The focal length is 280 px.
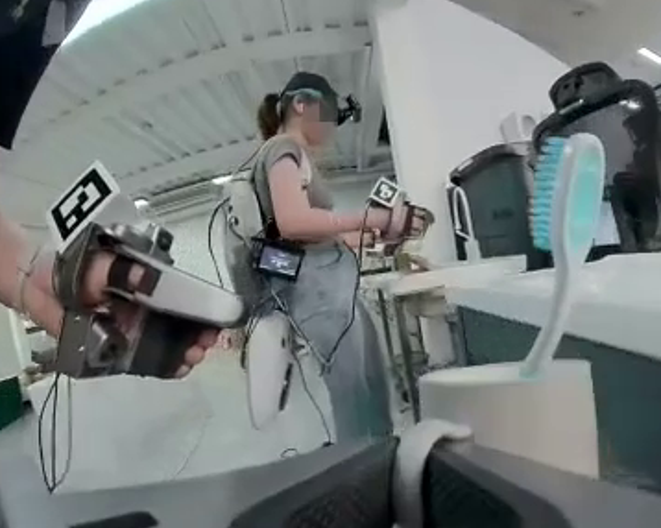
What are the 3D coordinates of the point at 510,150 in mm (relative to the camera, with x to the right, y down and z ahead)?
(780, -550, 1059)

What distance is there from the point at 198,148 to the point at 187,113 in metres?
0.814

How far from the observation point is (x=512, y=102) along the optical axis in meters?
2.312

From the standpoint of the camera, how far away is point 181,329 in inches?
8.41

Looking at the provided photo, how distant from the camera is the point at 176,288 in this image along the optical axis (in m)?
0.195

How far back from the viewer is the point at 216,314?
0.194 metres

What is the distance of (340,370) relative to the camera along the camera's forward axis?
0.833 m

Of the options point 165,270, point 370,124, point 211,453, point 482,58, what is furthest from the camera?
point 370,124

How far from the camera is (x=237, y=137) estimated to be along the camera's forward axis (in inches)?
144.36

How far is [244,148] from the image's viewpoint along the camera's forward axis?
12.981 feet

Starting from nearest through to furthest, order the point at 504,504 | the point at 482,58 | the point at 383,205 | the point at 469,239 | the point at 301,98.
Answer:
the point at 504,504 → the point at 383,205 → the point at 301,98 → the point at 469,239 → the point at 482,58

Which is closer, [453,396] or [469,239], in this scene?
[453,396]

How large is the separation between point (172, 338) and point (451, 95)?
295.1 cm

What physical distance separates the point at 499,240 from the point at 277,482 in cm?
136.6

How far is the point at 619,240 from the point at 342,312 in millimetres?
946

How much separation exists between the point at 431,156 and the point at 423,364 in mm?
1262

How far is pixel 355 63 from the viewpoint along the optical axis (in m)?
2.517

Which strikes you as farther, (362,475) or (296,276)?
(296,276)

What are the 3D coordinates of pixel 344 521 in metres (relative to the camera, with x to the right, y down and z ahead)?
(-0.001, 0.080, 0.067)

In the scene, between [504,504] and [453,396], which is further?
[453,396]

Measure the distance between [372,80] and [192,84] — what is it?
5.615 ft

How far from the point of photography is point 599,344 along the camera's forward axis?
12.1 cm

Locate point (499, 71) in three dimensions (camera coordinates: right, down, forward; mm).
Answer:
(1639, -2155, 2344)
